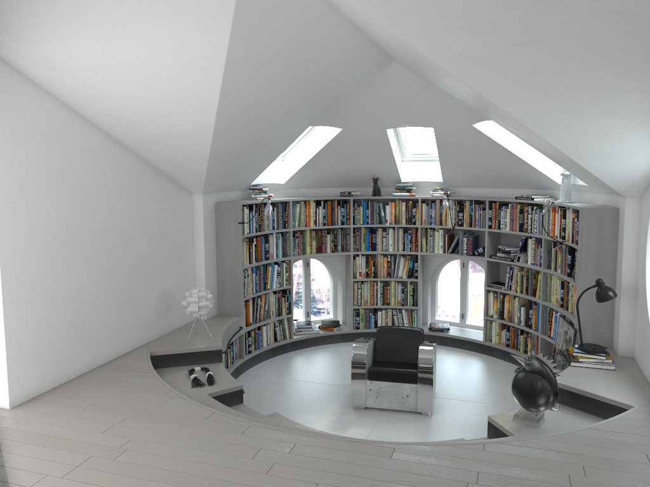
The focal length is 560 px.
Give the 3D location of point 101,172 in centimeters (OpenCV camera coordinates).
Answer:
(-200, -48, 504)

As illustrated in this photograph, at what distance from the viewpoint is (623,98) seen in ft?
11.7

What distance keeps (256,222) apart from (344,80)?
2.26 m

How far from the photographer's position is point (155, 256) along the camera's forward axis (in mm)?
5832

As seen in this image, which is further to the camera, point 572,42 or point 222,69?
point 222,69

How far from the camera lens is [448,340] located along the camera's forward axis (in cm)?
771

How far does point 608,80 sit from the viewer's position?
134 inches

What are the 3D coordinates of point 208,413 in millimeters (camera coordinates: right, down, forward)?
(-841, 1352, 4062)

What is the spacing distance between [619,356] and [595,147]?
2.17 meters

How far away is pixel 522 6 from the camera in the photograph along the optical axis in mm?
2874

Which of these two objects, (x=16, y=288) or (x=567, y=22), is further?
(x=16, y=288)

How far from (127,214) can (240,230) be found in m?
1.53

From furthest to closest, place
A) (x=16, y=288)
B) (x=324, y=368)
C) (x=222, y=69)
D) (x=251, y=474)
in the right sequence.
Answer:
1. (x=324, y=368)
2. (x=16, y=288)
3. (x=222, y=69)
4. (x=251, y=474)

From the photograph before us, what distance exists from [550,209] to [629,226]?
1.29m

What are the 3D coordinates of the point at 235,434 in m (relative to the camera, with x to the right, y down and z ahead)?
(-0.59, 1.38, 3.75)

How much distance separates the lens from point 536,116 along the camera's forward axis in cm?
390

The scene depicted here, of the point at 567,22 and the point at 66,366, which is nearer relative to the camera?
the point at 567,22

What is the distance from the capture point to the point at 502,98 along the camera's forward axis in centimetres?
374

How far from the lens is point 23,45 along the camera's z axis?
3.82 meters

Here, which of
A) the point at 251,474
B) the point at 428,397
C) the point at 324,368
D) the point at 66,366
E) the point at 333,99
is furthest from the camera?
the point at 324,368

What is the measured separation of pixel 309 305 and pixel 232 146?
252 inches

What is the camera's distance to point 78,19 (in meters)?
3.45

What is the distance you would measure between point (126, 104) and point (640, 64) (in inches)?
143
